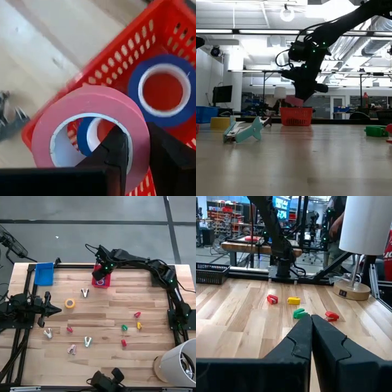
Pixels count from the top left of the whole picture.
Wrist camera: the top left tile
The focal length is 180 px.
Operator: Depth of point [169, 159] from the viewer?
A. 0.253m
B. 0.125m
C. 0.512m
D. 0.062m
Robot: D.
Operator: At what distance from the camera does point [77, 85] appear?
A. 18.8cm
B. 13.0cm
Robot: B.
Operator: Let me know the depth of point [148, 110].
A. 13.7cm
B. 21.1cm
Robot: A.
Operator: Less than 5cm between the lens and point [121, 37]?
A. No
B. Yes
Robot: A.
